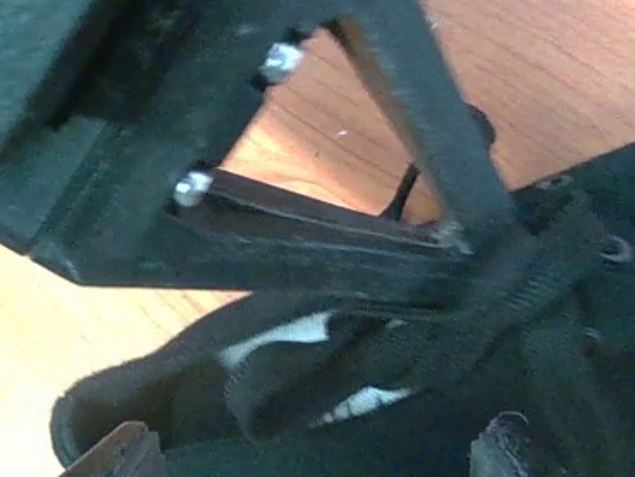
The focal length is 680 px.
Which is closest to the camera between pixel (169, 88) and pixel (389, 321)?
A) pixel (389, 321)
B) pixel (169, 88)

B

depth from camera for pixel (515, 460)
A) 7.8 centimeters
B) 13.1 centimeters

A

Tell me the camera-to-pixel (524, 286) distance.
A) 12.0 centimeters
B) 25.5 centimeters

A

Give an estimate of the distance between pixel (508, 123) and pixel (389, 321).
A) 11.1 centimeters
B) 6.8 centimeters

A

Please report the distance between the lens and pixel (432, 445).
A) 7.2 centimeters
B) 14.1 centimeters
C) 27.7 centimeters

B

